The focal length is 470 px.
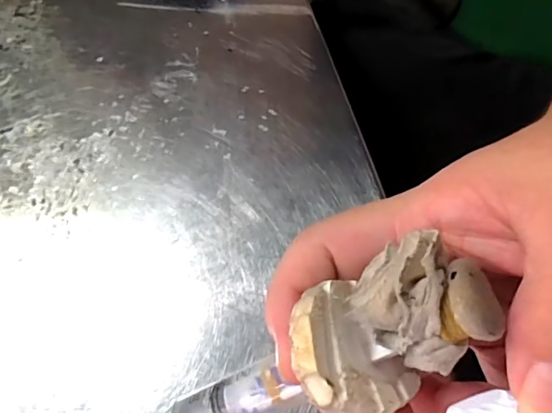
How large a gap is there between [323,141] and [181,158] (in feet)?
0.263

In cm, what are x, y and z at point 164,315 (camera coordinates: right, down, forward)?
(-5.4, 5.3, 23.8)

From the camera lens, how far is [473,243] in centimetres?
13.4

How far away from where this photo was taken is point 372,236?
0.139 meters

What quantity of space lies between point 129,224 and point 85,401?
8.5 cm

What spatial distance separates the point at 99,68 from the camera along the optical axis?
0.293m

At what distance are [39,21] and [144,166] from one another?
5.10 inches

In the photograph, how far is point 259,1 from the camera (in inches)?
12.52

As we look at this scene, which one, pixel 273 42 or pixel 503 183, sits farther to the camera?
pixel 273 42

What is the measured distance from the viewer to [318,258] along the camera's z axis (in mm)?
138

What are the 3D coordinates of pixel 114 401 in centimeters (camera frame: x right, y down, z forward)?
(-7.2, 8.8, 22.3)

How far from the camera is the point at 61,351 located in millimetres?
235

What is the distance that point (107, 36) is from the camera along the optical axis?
30.2cm

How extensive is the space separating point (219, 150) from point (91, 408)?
139 millimetres

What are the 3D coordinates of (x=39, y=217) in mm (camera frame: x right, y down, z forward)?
(-123, 5, 258)

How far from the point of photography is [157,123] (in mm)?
277

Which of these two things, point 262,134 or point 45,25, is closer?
point 262,134

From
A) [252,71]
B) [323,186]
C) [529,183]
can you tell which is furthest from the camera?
[252,71]

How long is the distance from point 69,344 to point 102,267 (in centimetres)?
3.8

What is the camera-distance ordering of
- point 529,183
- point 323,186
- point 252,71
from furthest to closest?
point 252,71 > point 323,186 > point 529,183

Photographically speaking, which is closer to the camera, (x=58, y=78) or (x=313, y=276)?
(x=313, y=276)

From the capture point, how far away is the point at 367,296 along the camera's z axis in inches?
4.58

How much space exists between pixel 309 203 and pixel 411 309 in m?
0.144
